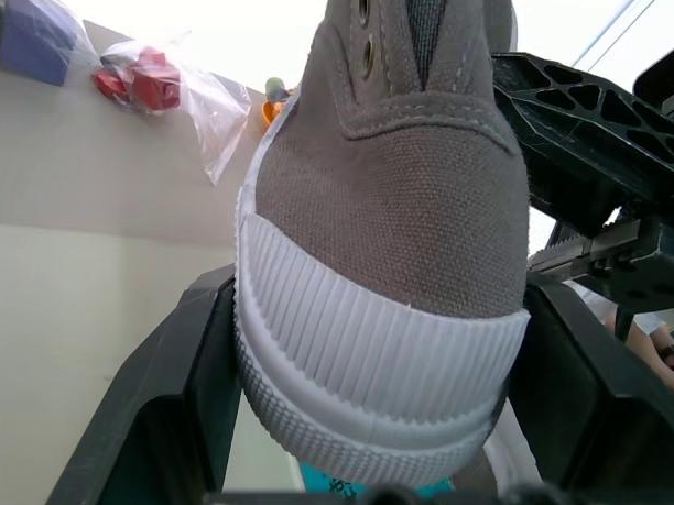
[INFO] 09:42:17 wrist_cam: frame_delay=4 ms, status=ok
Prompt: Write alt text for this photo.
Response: A grey canvas sneaker with a white rubber toe is held between black gripper jaws, with plastic-bagged items in the background.

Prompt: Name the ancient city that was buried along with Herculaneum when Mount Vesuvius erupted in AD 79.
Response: Pompeii was buried along with Herculaneum in that eruption.

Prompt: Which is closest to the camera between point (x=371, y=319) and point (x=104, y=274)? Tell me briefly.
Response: Point (x=371, y=319).

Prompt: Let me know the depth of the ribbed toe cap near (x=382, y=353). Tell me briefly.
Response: It's about 61 mm away.

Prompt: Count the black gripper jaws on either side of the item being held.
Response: There are two black gripper jaws.

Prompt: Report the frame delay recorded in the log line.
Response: The frame delay is 4 ms.

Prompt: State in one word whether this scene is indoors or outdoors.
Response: Indoors

